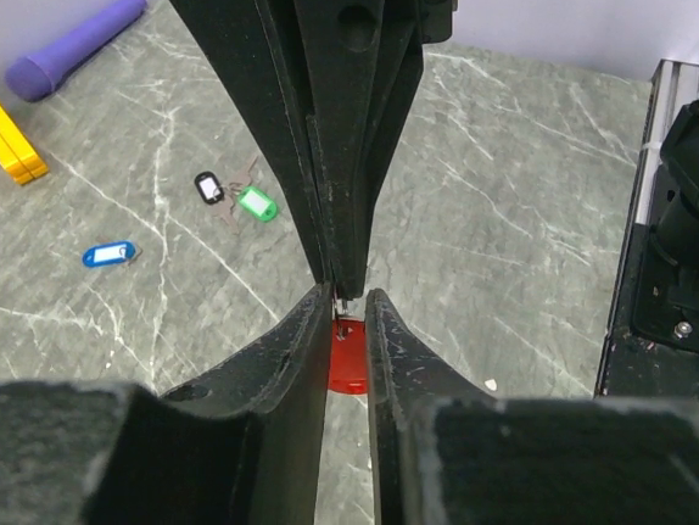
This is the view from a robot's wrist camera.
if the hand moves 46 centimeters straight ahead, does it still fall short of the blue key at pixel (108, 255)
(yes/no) no
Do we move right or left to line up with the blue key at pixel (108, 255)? Hmm, left.
